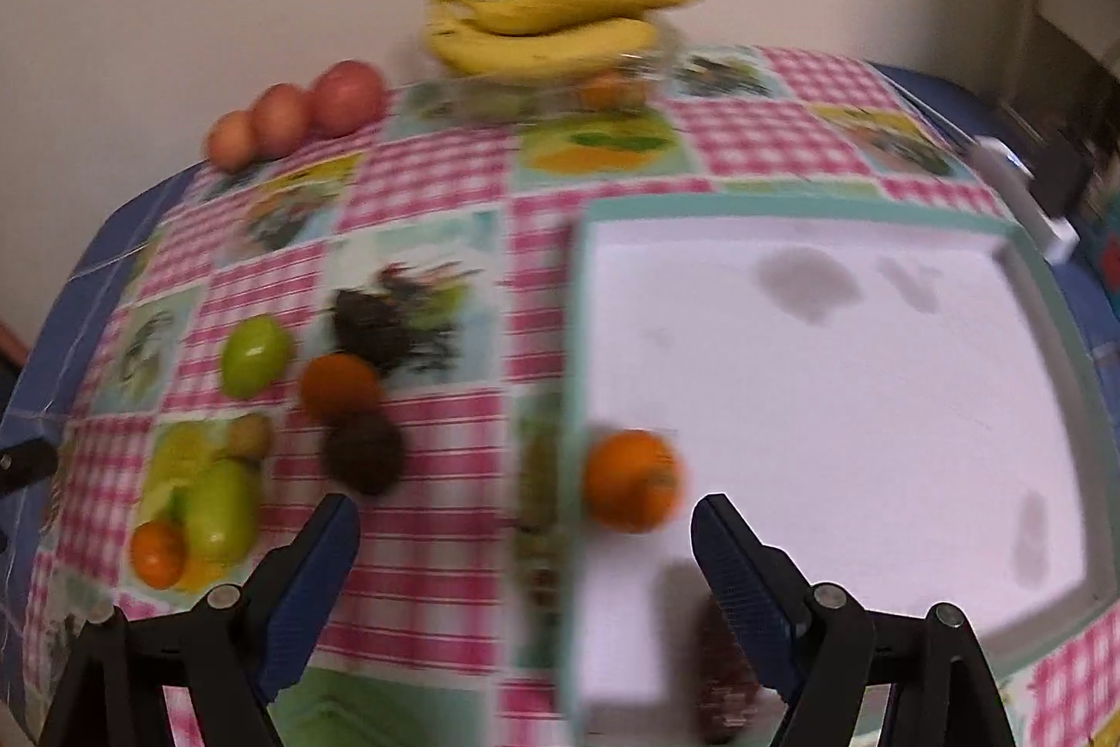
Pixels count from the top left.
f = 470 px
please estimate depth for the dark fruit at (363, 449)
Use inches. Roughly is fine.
7 inches.
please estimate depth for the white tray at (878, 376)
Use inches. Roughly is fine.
7 inches.
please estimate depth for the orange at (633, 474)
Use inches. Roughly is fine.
6 inches.
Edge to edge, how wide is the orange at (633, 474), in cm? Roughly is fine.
3 centimetres.
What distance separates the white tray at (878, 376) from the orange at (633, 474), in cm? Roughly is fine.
13 centimetres.
